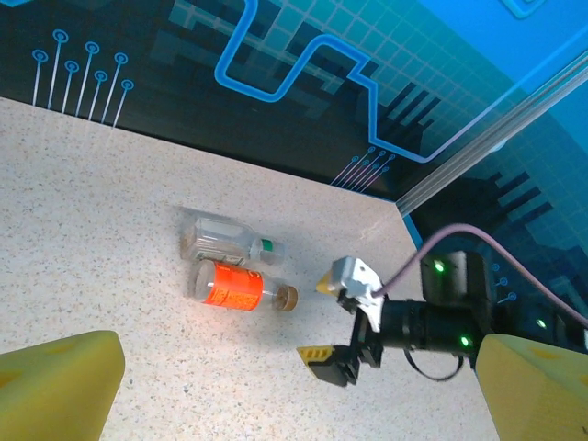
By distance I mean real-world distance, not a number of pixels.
* **point-to-point distance pixel (309, 158)–pixel (141, 95):** 363mm
* **far object pixel (309, 158) vs pixel (349, 96):** pixel (309, 158)
* **measured distance pixel (175, 289) to pixel (349, 96):** 463mm
* **depth at pixel (582, 102):** 736mm
* **distance from camera to pixel (141, 95):** 562mm
* **pixel (96, 299) z distance from camera:** 425mm
* **pixel (175, 289) depth from viewpoint:** 489mm
